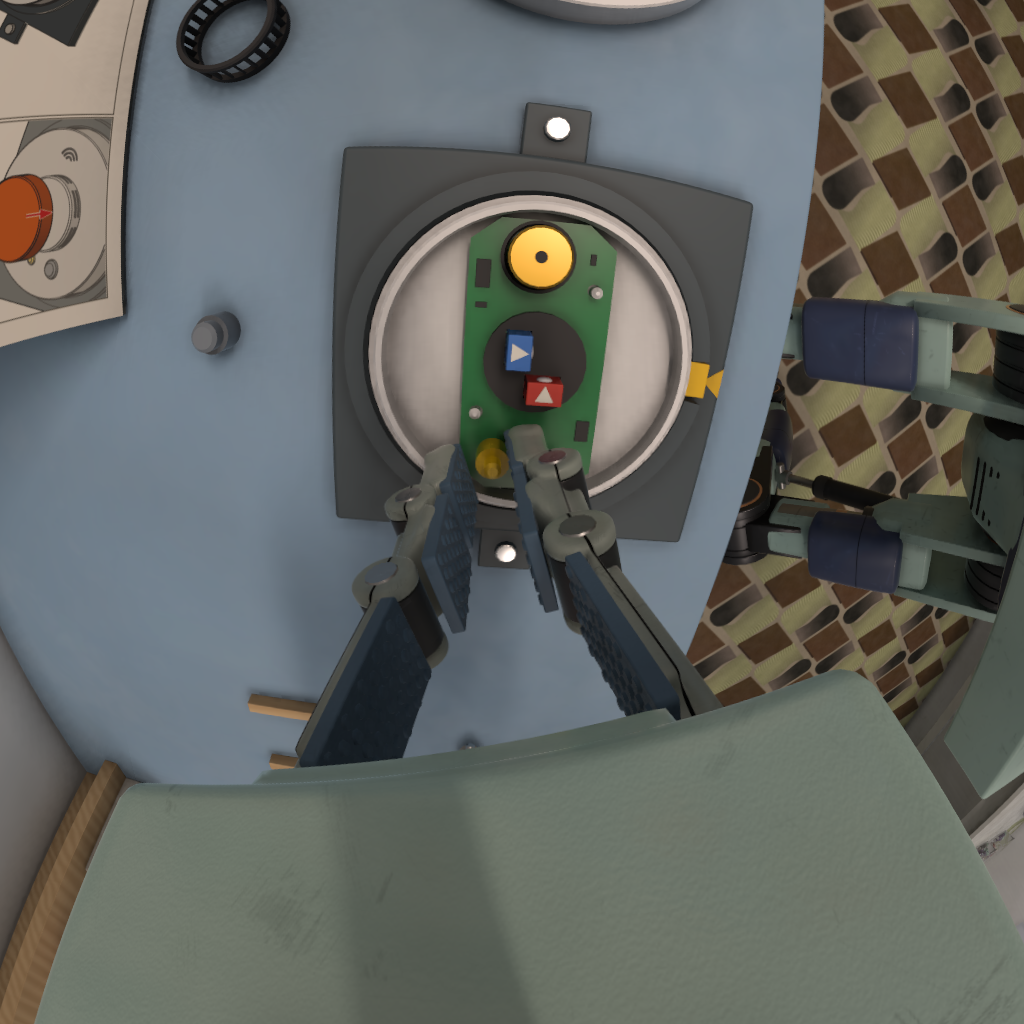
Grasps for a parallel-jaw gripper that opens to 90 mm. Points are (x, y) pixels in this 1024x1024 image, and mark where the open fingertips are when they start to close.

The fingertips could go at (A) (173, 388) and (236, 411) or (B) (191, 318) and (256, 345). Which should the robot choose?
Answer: B

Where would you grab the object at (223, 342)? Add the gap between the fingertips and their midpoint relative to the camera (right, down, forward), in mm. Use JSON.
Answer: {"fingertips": [[211, 288], [236, 374]], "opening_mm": 37, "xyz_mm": [-116, -72, 178]}

